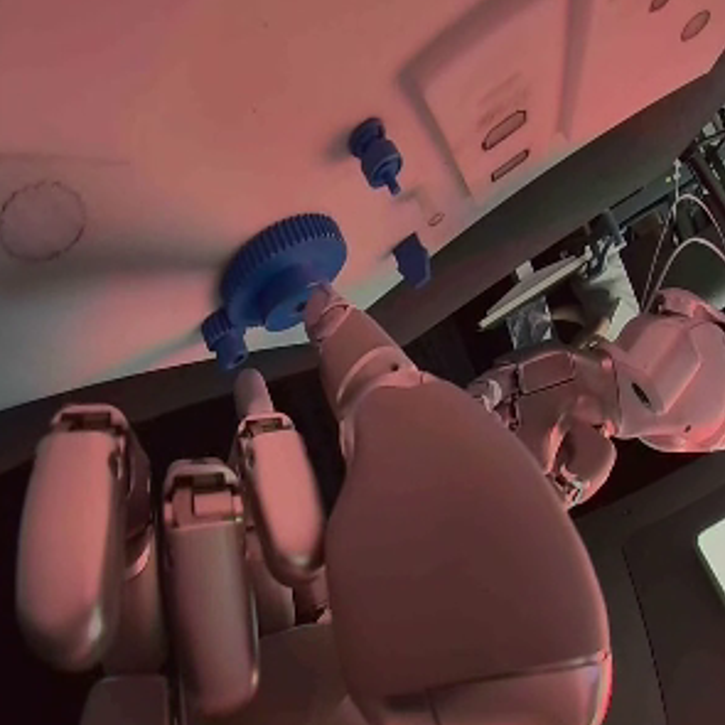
> How far is the gear at (x=278, y=274) from where the picture was taken in cm?
13.6
> How far apart are the gear at (x=278, y=274) and pixel (x=239, y=163) in real space, point to point in cm?
4.8
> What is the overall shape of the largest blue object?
Round, with a toothed edge.
> Let me know the depth of pixel (x=97, y=330). Give it in cm.
10.6
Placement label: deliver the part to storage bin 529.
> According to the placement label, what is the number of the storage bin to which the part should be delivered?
The part should be delivered to storage bin 529.
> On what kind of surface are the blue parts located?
The blue parts are on a smooth, pale surface that appears pinkish in the light.
> How far from the camera would you say pixel (x=239, y=163) is in cm?
9.2
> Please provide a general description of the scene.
A robotic hand with several segmented fingers reaches towards a toothed blue part on a pale surface, with smaller blue parts nearby. Another robotic hand is visible on the right, and cables and assorted equipment appear in the background. Much of the scene has a reddish tint.
